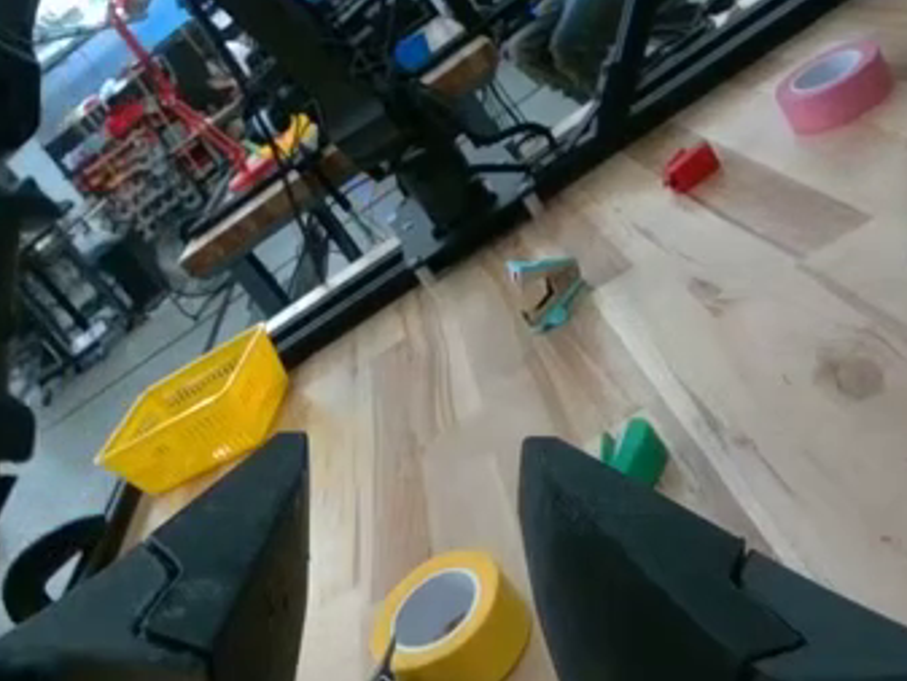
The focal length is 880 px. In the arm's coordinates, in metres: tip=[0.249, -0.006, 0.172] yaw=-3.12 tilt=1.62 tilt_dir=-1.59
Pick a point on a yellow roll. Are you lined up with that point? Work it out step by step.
Yellow roll: pixel (450, 625)
Where the gripper would land, going straight down: below the picture
Offset right in the picture ≈ -0.066 m
Offset up in the picture ≈ 0.197 m
Picture right, in the arm's axes = (cos(yaw), sin(yaw)) = (cos(-3.12), sin(-3.12)) = (-1.000, -0.022)
Picture up, in the arm's axes = (-sin(yaw), cos(yaw)) = (0.022, -1.000)
Move = offset right * picture right + offset up * picture up = -0.066 * (-1.000, -0.022) + 0.197 * (0.022, -1.000) = (0.070, -0.196) m
Target = tip + move = (0.249, -0.006) + (0.070, -0.196) = (0.319, -0.202) m
Length of the move = sqrt(0.070^2 + (-0.196)^2) = 0.208 m
Lined up (within 0.02 m)? 0.208 >= 0.02, so no
